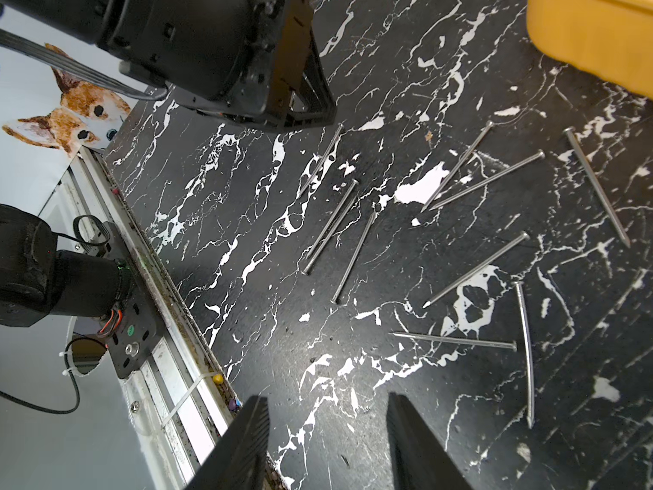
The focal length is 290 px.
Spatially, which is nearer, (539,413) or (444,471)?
(444,471)

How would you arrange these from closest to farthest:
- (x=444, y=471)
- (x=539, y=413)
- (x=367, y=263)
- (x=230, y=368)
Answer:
(x=444, y=471)
(x=539, y=413)
(x=367, y=263)
(x=230, y=368)

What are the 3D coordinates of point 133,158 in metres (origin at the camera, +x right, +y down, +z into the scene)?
(-0.284, -0.119, 0.426)

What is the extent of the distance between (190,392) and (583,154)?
1.141 ft

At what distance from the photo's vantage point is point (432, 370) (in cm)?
18.5

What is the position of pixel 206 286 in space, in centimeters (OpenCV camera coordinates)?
(-12.1, 3.9, 29.3)

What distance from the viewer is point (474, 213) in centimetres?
19.8

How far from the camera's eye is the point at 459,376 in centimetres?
17.8

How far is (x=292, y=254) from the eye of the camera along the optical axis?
0.257 m

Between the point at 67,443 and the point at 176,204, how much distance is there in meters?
0.277

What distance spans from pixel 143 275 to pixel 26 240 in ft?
0.338

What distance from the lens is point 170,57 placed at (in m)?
0.146

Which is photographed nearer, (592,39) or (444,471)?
(444,471)

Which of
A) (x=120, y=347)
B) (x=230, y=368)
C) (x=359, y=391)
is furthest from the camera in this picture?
(x=120, y=347)

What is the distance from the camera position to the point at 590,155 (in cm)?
17.7

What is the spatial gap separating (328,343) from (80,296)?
273 mm

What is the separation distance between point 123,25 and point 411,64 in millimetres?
214

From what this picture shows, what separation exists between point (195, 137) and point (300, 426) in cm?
33.0

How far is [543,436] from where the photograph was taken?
0.154 meters

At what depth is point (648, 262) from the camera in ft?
0.503

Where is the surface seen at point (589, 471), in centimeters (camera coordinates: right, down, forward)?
(13.2, 10.5, 14.4)

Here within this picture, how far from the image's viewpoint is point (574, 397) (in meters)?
0.153
